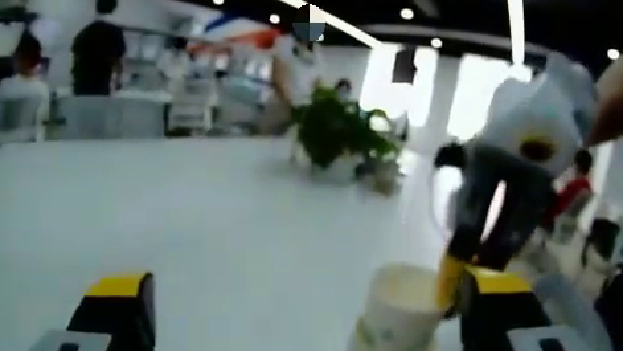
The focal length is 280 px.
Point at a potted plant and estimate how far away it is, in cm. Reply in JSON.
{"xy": [340, 141], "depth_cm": 87.5}
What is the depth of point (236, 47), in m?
5.284
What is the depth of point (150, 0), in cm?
393.5
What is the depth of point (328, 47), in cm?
649.3
